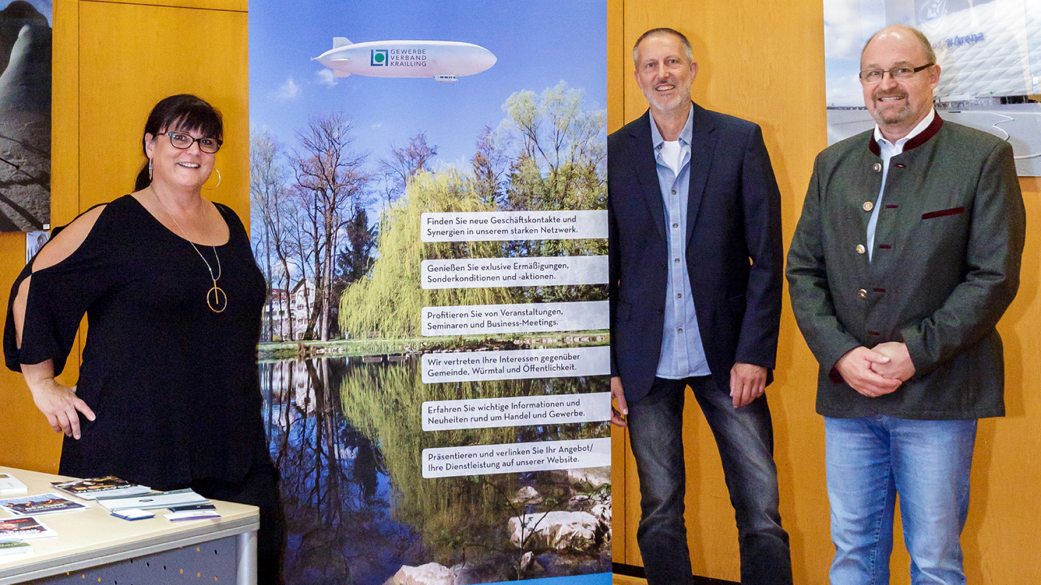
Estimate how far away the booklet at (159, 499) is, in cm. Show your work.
Edges: (101, 505), (201, 495)
Actual size ≈ 22.3 cm
Size in pixels = √((201 - 101)² + (505 - 495)²) = 100 px
Focal length ≈ 760 px
Depth = focal length · actual size / size in pixels = 760 · 22.3 / 100 = 169.5 cm
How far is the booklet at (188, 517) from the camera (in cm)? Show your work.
Edges: (165, 518), (216, 512)
Actual size ≈ 10.9 cm
Size in pixels = √((216 - 165)² + (518 - 512)²) = 51 px
Depth = focal length · actual size / size in pixels = 760 · 10.9 / 51 = 162.4 cm
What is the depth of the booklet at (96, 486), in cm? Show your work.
Edges: (53, 483), (151, 490)
Actual size ≈ 23.6 cm
Size in pixels = √((151 - 53)² + (490 - 483)²) = 98 px
Depth = focal length · actual size / size in pixels = 760 · 23.6 / 98 = 183.0 cm
